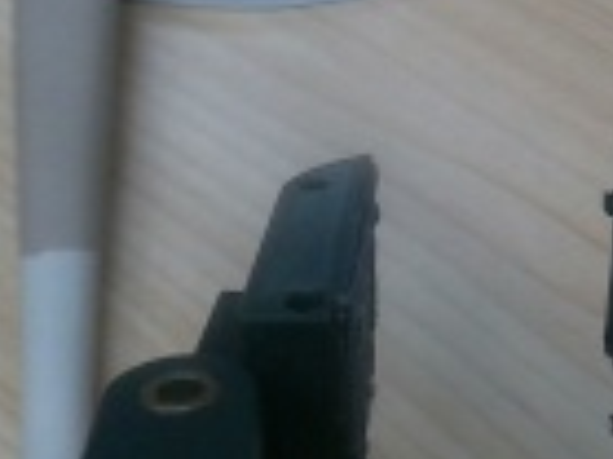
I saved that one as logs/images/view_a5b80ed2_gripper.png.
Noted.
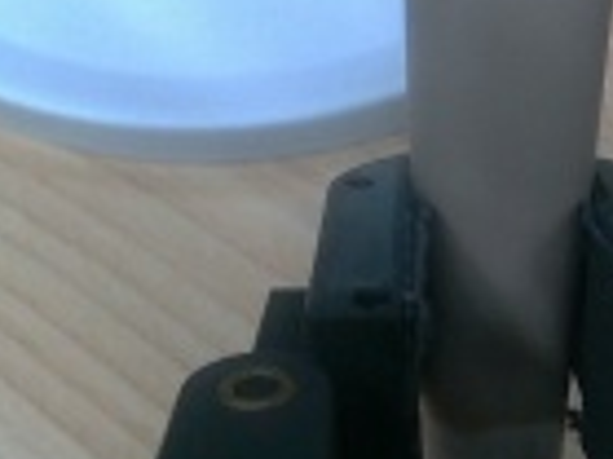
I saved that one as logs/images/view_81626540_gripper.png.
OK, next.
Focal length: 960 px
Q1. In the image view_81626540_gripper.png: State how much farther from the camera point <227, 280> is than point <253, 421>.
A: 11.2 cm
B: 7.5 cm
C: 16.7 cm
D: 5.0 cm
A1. A

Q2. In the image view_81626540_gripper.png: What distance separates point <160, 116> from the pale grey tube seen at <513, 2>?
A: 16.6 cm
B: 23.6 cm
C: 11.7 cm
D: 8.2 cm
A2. C

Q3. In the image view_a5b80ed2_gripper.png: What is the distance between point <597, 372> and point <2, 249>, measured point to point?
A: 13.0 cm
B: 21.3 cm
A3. A

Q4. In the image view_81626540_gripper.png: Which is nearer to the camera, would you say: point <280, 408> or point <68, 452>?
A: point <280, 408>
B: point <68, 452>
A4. A

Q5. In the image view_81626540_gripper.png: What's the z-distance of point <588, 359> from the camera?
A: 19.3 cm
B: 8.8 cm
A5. B

